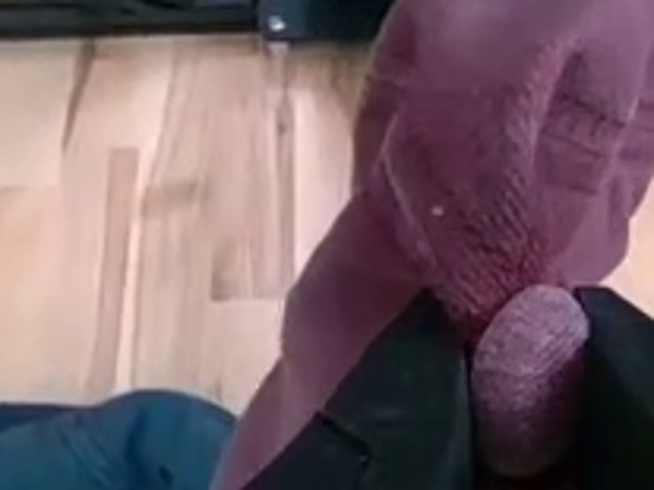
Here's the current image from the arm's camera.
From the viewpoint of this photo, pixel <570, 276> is 10 centimeters away.
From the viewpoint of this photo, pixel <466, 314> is 10 centimeters away.
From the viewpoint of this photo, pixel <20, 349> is 54 centimeters away.
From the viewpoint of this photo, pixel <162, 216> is 57 centimeters away.
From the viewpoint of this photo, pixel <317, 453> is 7 centimeters away.
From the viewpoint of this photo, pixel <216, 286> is 55 centimeters away.
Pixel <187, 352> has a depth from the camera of 53 centimeters.
